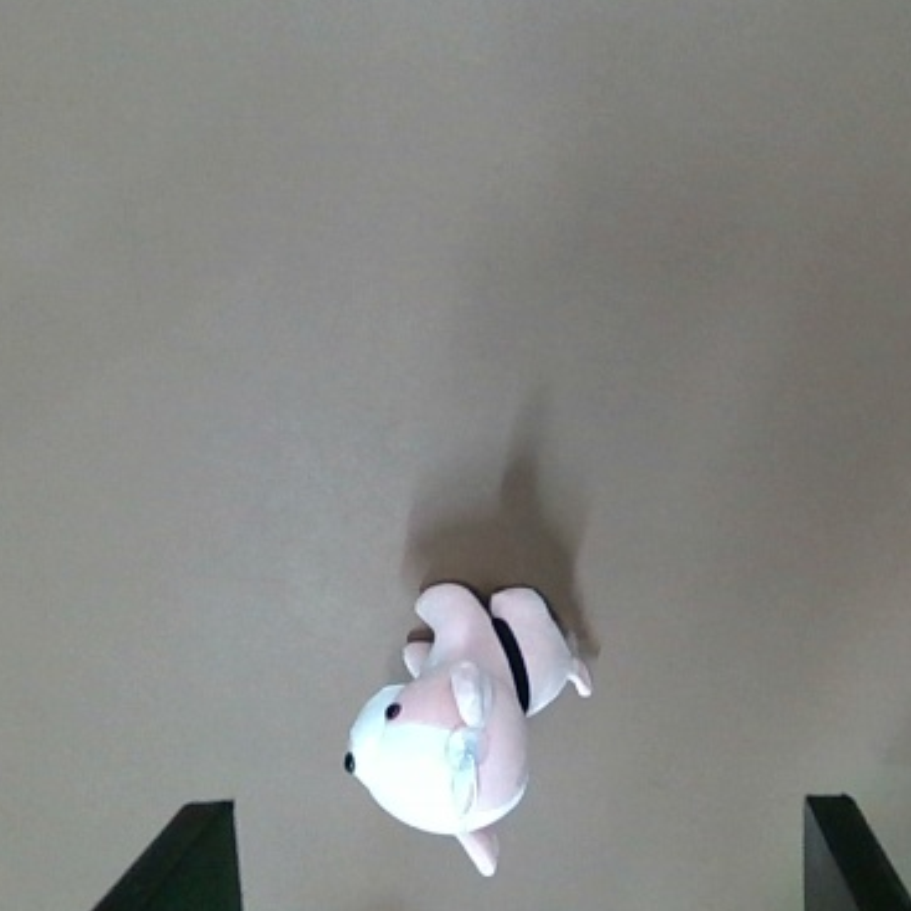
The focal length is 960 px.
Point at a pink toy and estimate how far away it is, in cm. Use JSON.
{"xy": [443, 738], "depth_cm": 57.8}
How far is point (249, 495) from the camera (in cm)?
65.4
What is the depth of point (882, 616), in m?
0.744
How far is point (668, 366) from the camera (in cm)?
62.7
